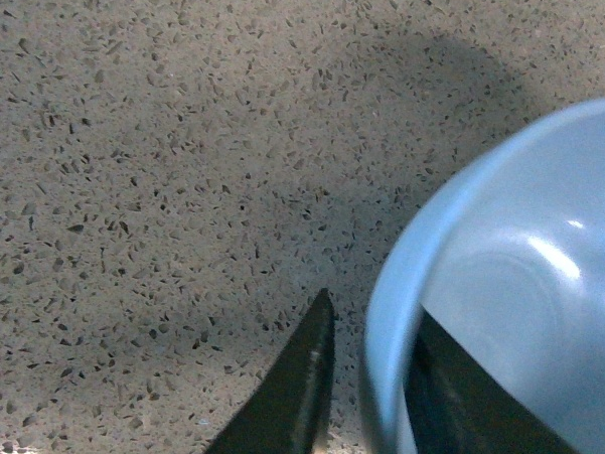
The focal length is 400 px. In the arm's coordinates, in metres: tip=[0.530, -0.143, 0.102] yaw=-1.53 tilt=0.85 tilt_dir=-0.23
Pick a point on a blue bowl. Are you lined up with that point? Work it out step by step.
Blue bowl: at (523, 302)
Where the gripper would land if it went straight down: (356, 302)
Gap right in the image: about 0.066 m
Gap up in the image: about 0.003 m
Image right, in the arm's axes = (cos(yaw), sin(yaw)) = (cos(-1.53), sin(-1.53)) = (0.041, -0.999)
Image up, in the arm's axes = (-sin(yaw), cos(yaw)) = (0.999, 0.041)
Move = gap right * image right + gap up * image up = 0.066 * (0.041, -0.999) + 0.003 * (0.999, 0.041) = (0.006, -0.066) m
Target = tip + move = (0.530, -0.143) + (0.006, -0.066) = (0.536, -0.209) m
Length of the move = sqrt(0.006^2 + (-0.066)^2) = 0.066 m
Lined up (within 0.02 m)? 0.066 >= 0.02, so no
